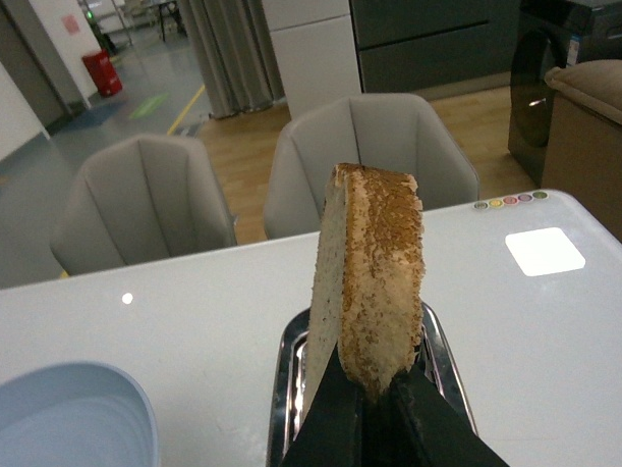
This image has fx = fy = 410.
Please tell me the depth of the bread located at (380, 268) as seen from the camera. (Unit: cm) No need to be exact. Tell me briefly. Roughly 8 cm from the viewpoint.
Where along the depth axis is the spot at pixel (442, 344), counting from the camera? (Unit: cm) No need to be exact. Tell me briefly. The camera is 34 cm from the spot at pixel (442, 344).
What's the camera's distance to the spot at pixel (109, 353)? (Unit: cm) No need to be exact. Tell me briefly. About 68 cm.
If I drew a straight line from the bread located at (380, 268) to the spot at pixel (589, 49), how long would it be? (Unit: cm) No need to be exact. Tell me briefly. I'd say 195 cm.
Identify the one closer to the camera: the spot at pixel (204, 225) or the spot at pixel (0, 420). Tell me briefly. That's the spot at pixel (0, 420).
